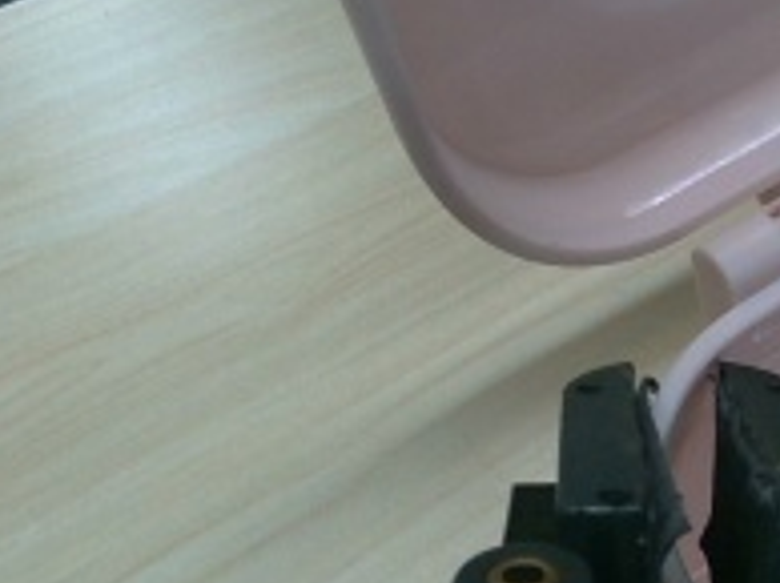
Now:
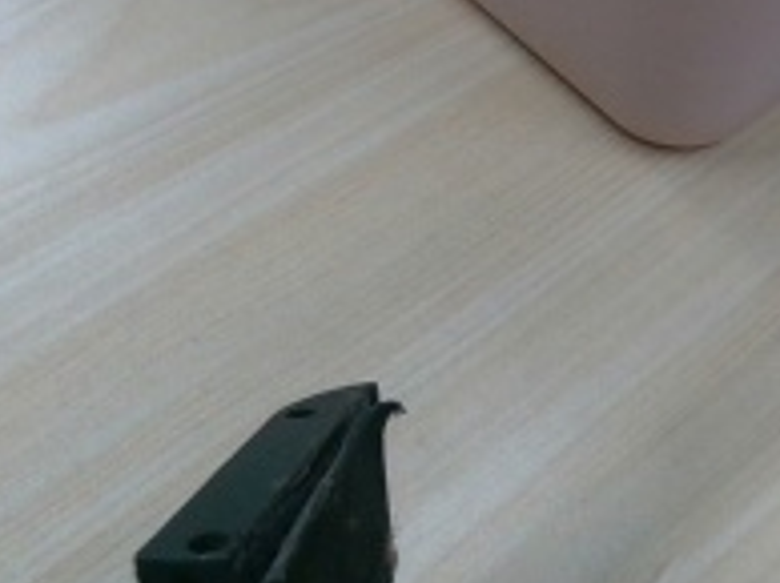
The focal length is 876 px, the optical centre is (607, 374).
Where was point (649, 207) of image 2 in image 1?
out of view
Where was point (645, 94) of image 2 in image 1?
out of view
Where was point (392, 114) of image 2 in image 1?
out of view
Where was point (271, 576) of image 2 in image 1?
on the gripper
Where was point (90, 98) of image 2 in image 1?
out of view
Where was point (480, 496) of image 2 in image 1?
out of view
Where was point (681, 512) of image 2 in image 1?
out of view
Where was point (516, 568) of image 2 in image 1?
out of view
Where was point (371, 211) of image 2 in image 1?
out of view
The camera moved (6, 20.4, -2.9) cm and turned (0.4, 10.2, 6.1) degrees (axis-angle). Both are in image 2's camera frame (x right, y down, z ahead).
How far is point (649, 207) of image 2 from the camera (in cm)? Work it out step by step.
Match in image 1: out of view, so can't triangulate
Depth ≈ 19.1 cm
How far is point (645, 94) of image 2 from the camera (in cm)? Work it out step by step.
Match in image 1: out of view, so can't triangulate
Depth ≈ 18.4 cm
